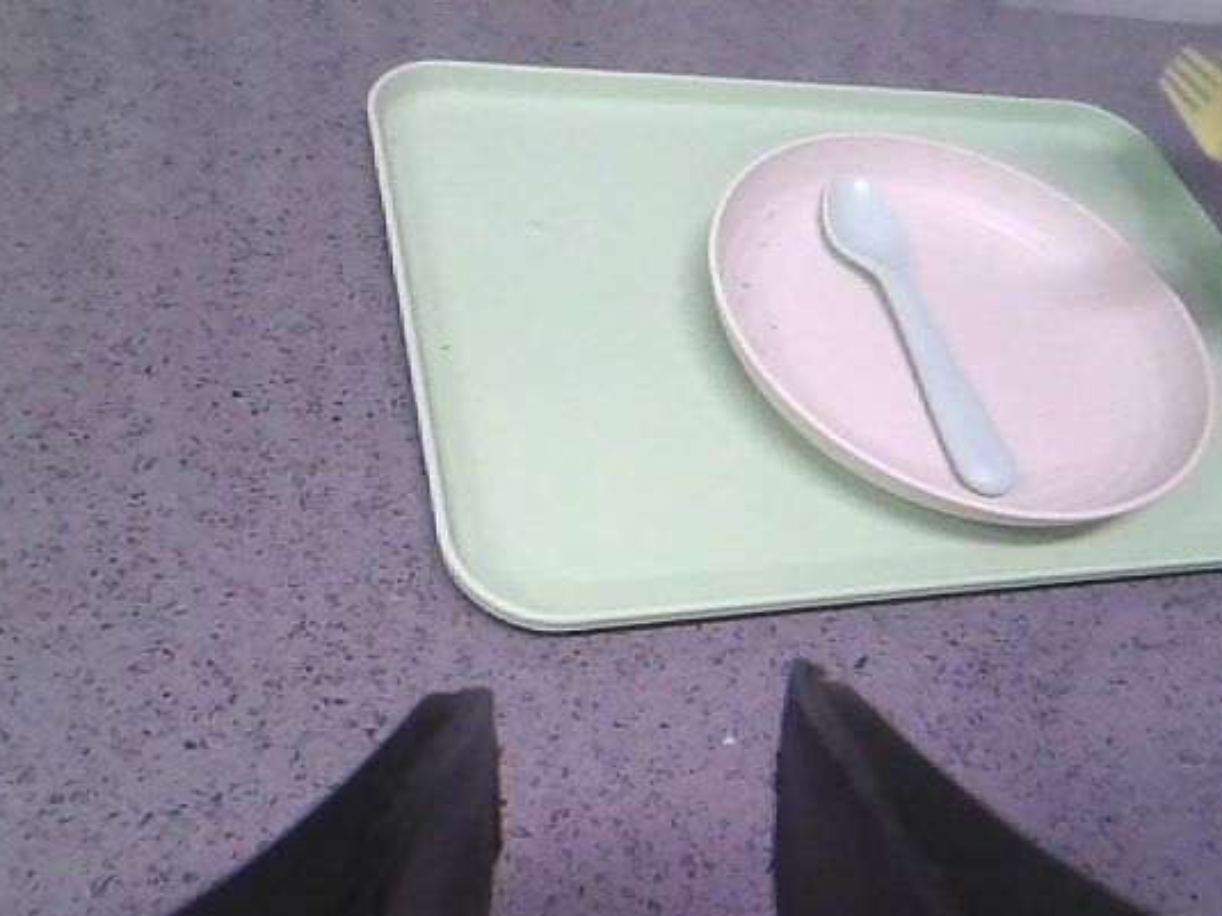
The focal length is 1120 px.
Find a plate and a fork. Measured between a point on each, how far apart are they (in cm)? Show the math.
Plate: pixel (1079, 348), depth ≈ 45.5 cm
Fork: pixel (1216, 108), depth ≈ 49.1 cm
Offset in the image plane ≈ 13.1 cm
Depth offset = 49.1 − 45.5 = 3.6 cm
Distance = √(offset in the image plane² + depth offset²) = √(13.1² + 3.6²) = 13.6 cm
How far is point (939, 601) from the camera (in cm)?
37.0
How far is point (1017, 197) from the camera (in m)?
0.478
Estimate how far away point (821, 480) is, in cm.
38.6
